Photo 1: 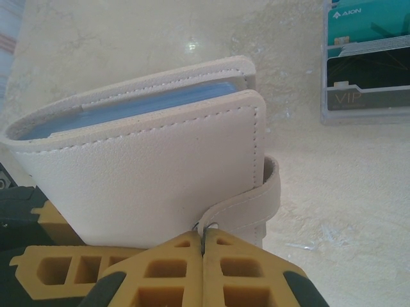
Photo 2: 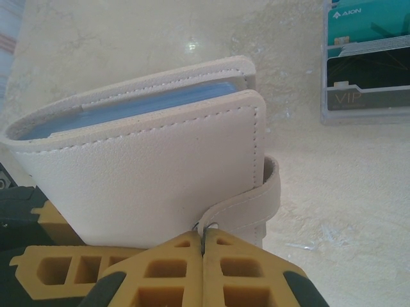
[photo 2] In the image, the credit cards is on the left.
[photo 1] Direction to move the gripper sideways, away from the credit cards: right.
